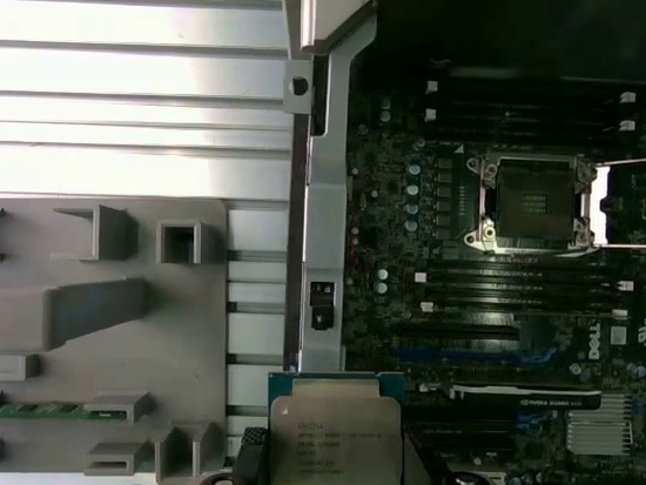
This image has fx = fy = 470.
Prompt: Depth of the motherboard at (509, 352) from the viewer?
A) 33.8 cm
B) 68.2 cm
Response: A

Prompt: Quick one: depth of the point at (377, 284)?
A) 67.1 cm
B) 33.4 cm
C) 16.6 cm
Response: B

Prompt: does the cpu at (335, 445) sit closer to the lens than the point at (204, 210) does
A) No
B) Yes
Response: B

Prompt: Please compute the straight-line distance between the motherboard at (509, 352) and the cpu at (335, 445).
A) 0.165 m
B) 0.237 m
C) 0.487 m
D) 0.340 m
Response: B

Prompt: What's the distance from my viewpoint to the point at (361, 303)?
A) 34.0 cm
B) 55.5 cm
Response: A

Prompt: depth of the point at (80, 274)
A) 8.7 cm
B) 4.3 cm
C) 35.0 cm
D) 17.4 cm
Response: C

